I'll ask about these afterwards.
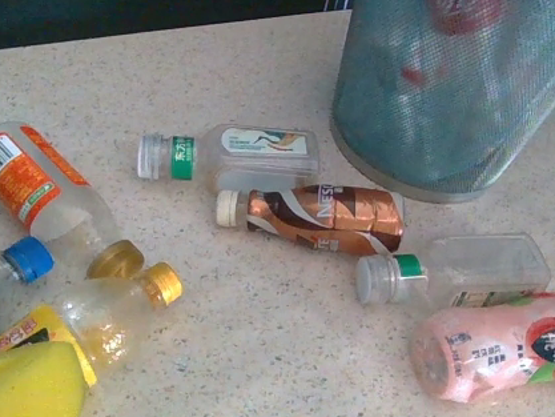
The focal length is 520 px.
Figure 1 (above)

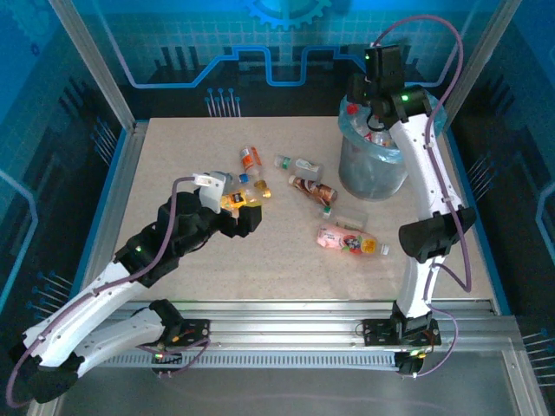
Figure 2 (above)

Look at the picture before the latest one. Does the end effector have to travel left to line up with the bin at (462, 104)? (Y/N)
N.
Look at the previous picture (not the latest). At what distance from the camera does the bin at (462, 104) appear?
0.472 metres.
